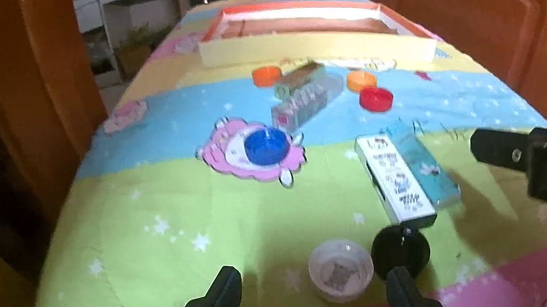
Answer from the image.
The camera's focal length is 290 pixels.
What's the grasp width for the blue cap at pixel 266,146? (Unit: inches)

1.3 in, roughly.

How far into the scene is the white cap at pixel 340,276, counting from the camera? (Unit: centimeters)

Close to 13.8 cm.

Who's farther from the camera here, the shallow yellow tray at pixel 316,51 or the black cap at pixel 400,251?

Farther: the shallow yellow tray

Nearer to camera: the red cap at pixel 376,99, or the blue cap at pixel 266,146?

The blue cap is closer.

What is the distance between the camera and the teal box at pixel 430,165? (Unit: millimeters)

I'd say 187 mm.

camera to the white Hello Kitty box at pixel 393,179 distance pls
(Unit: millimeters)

Approximately 176 mm.

